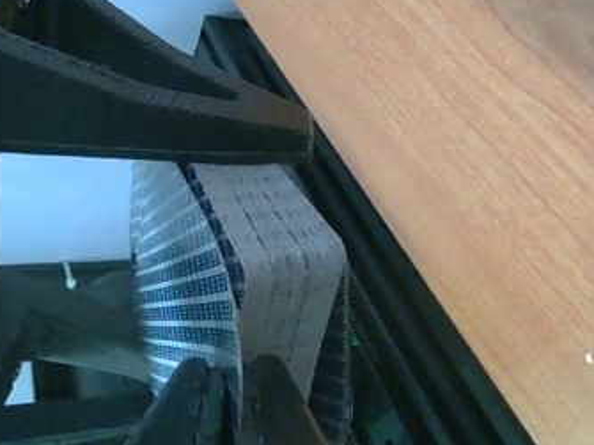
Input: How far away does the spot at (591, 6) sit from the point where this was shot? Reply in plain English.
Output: The z-distance from the camera to the spot at (591, 6) is 22.7 centimetres.
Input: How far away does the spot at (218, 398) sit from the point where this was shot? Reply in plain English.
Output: The z-distance from the camera to the spot at (218, 398) is 8.4 centimetres.
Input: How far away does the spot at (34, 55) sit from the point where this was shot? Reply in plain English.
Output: The z-distance from the camera to the spot at (34, 55) is 10.5 centimetres.
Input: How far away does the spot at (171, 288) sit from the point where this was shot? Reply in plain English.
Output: The z-distance from the camera to the spot at (171, 288) is 12.6 centimetres.
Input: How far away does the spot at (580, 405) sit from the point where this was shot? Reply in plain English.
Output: The z-distance from the camera to the spot at (580, 405) is 24.0 centimetres.
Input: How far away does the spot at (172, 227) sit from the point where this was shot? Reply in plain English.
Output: The z-distance from the camera to the spot at (172, 227) is 12.5 centimetres.
